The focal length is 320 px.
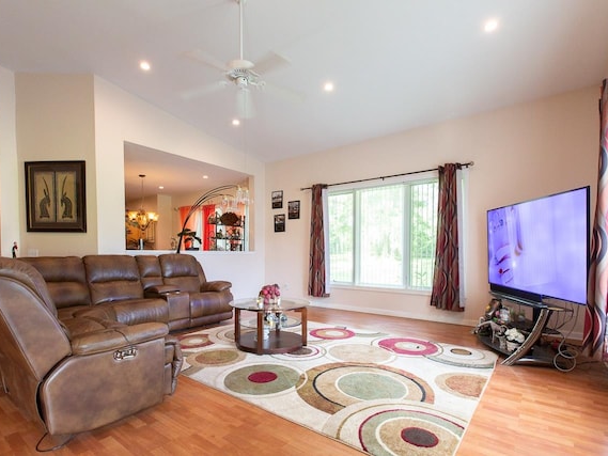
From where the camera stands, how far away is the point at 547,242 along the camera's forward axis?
3.02 metres

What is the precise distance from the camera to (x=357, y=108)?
4514mm

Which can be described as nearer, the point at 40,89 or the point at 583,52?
the point at 583,52

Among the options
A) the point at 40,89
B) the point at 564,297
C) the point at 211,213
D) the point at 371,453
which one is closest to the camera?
the point at 371,453

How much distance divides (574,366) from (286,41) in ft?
13.7

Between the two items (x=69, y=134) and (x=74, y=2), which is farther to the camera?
(x=69, y=134)

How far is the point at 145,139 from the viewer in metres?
4.78

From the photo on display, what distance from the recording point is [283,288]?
6.57 metres

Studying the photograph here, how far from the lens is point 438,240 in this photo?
4.72m

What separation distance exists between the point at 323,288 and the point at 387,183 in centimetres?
220

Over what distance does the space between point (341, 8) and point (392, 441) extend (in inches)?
133

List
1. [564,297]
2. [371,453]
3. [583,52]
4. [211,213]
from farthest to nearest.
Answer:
[211,213]
[583,52]
[564,297]
[371,453]

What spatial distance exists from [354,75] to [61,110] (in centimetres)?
391

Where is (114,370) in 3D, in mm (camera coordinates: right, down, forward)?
(-1127, 845, 1840)

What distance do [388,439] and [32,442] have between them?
6.69 feet

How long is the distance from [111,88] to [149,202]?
19.7ft

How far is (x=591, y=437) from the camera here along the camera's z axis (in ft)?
6.38

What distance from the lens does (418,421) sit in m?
2.06

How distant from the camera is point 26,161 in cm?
414

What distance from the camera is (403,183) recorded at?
5.22 m

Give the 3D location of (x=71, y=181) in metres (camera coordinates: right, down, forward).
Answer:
(-3.20, -0.65, 4.23)

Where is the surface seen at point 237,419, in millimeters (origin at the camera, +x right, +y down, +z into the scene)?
(-434, 1245, 2047)
